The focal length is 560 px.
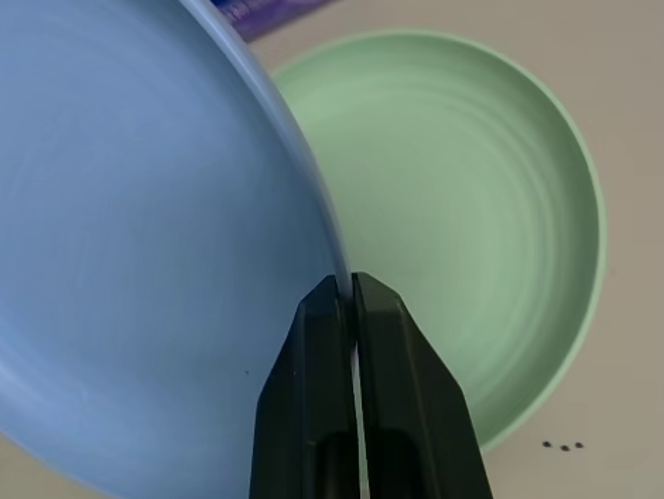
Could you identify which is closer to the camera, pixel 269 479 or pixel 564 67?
pixel 269 479

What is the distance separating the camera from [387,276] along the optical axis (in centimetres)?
25.0

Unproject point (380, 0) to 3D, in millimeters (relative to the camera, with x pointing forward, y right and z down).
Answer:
(293, 25, -129)

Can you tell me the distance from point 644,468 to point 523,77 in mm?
152

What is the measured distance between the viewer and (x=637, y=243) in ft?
0.71

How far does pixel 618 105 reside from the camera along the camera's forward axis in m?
0.23

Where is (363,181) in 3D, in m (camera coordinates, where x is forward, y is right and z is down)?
(0.265, 0.015, -0.032)

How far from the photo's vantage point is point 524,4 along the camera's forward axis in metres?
0.26

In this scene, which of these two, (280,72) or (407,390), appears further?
(280,72)

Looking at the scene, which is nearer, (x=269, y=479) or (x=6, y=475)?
(x=269, y=479)

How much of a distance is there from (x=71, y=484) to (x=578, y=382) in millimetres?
256

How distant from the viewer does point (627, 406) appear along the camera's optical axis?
0.21 m

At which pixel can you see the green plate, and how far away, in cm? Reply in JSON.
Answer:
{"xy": [459, 239], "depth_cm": 24.1}

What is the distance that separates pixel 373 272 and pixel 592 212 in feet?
0.30

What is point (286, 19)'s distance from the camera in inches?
12.23

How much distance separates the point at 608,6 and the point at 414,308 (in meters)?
0.15

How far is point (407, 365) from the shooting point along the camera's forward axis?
93 mm

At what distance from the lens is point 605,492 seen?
0.20m
